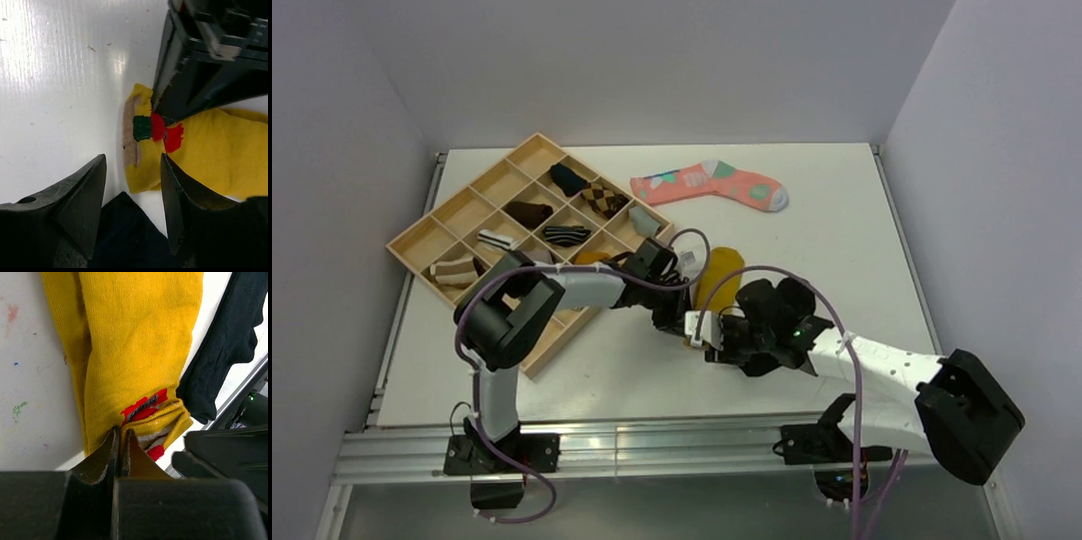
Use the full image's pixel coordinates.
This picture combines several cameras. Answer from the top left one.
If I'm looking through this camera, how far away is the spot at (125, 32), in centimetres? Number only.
17.6
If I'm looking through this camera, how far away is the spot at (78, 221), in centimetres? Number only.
8.6
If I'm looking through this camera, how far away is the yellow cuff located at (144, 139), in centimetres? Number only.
15.5
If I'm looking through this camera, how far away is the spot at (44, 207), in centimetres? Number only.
6.3
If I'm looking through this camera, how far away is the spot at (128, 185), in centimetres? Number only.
17.1
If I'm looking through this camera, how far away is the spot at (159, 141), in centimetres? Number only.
15.8
